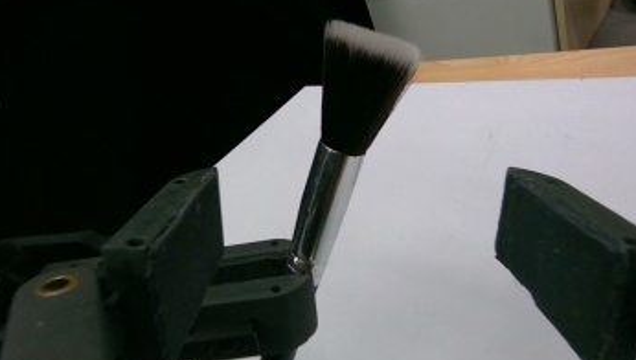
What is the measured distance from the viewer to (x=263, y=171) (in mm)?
498

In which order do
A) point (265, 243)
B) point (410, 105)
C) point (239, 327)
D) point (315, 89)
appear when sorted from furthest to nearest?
point (315, 89) → point (410, 105) → point (265, 243) → point (239, 327)

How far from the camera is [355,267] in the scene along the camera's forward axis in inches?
12.37

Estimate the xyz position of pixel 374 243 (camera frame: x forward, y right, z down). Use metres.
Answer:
(0.325, 0.045, 0.051)

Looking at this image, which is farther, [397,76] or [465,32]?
[465,32]

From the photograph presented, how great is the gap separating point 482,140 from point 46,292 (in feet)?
1.19

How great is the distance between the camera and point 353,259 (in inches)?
12.62

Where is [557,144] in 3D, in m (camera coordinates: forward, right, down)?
(0.321, 0.196, -0.029)

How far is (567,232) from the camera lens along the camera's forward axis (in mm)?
77

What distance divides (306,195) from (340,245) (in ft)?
0.76

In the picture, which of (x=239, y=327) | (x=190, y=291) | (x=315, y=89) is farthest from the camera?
(x=315, y=89)

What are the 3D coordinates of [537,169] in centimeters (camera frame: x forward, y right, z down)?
(30.9, 17.2, -0.8)

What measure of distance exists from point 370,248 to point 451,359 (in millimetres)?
110

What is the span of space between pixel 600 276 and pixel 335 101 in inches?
2.59

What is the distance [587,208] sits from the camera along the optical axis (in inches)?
3.10

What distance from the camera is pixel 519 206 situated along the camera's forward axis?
9.3 cm

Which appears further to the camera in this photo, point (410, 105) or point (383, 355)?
point (410, 105)

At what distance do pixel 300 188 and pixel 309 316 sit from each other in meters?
0.31

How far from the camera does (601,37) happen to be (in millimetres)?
1506

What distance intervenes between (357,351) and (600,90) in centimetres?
30.8

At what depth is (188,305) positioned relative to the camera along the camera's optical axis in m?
0.08

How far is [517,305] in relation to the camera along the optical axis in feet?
0.77

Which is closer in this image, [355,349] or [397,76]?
[397,76]
